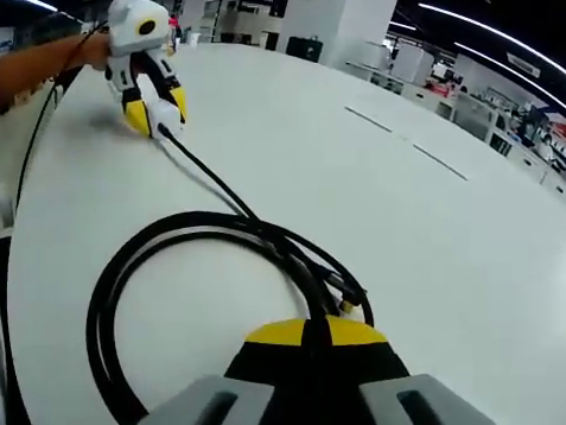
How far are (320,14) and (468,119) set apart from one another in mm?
2202

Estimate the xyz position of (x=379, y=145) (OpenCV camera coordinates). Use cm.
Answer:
(15.0, -10.7, 36.4)

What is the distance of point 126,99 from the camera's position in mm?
230

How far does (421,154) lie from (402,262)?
29.0 centimetres

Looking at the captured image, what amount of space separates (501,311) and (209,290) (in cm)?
23.5

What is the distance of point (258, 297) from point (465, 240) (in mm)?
222

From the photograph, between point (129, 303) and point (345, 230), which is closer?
point (129, 303)

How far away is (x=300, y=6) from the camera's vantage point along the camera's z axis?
2539 millimetres

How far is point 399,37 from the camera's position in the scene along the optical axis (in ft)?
16.166

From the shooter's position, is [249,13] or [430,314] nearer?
[430,314]

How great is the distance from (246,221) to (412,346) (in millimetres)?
137

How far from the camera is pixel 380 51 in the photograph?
218.6cm

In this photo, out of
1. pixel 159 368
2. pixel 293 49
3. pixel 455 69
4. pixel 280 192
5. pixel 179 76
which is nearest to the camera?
pixel 159 368

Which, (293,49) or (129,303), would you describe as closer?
(129,303)

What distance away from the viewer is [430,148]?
16.65 inches

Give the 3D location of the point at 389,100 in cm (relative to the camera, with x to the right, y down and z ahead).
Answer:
(36.8, -40.1, 76.4)

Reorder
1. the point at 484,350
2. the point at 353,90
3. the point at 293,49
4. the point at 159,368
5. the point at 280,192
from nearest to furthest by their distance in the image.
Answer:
1. the point at 159,368
2. the point at 484,350
3. the point at 280,192
4. the point at 353,90
5. the point at 293,49

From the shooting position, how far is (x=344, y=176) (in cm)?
26.5

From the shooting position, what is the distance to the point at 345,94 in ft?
2.108

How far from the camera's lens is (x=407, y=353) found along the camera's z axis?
11.9cm

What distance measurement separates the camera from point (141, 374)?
9.1cm

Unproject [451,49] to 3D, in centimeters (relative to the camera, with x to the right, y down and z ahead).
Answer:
(397.8, -408.3, 412.2)

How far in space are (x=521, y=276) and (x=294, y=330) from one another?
27.7 centimetres
